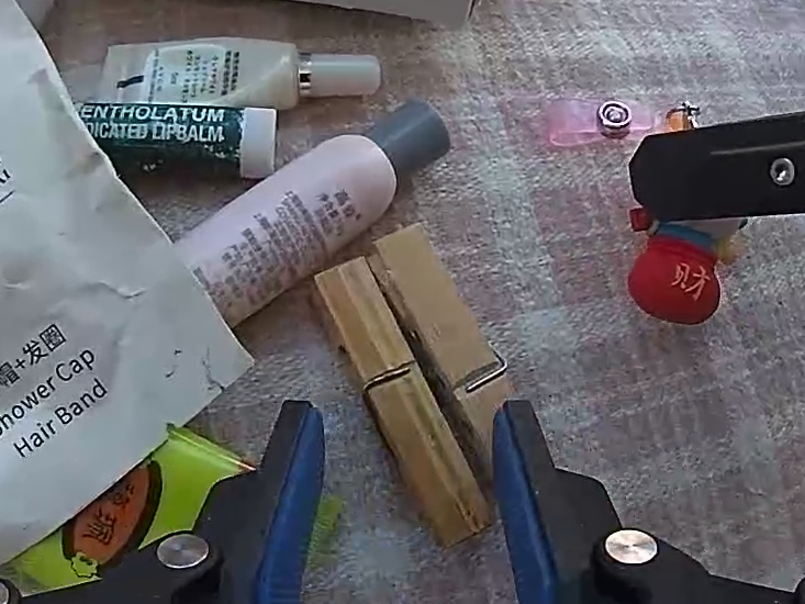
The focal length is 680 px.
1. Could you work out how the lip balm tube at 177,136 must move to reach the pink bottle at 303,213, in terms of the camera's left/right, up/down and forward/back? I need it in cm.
right by 2.8 / down by 1.7 / back by 0.5
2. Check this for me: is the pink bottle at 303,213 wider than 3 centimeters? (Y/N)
N
